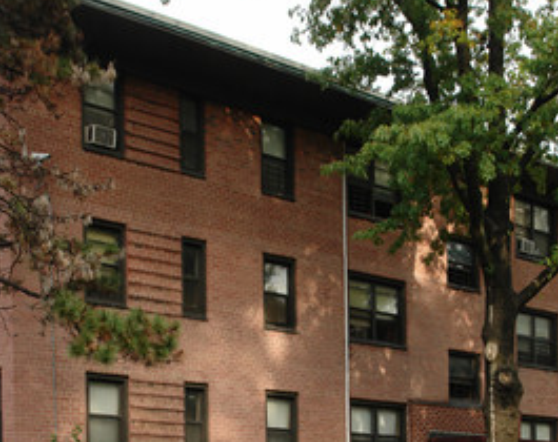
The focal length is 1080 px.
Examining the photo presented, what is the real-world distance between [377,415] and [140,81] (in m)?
9.59

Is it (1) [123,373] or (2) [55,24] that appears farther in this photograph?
(1) [123,373]

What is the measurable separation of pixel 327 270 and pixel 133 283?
5.27 metres

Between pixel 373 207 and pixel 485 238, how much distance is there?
509 cm

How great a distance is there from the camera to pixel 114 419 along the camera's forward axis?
20674 mm

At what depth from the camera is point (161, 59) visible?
22.2 meters

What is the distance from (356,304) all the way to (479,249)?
496cm

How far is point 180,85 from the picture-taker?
22567 millimetres

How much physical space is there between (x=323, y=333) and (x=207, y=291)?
3.37 metres

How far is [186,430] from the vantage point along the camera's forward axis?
21.6 meters

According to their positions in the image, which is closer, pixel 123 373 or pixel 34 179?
pixel 34 179

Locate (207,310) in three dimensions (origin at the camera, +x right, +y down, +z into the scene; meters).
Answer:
(-1.46, 1.85, 22.30)

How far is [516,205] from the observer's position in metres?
30.4

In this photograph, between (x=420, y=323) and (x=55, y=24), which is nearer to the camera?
(x=55, y=24)

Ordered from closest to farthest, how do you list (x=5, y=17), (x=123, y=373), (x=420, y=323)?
(x=5, y=17) < (x=123, y=373) < (x=420, y=323)

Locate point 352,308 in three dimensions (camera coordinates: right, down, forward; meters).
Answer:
(1.74, 2.06, 25.36)

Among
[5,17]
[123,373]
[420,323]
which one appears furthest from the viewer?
[420,323]

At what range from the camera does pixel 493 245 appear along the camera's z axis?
21247 mm

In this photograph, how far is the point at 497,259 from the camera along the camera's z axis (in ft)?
69.5

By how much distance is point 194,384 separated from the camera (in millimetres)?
21811

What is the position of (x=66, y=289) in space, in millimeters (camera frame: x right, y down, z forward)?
(-3056, 1002, 15795)

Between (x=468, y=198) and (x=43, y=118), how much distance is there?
820 centimetres

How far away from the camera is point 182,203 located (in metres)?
22.2
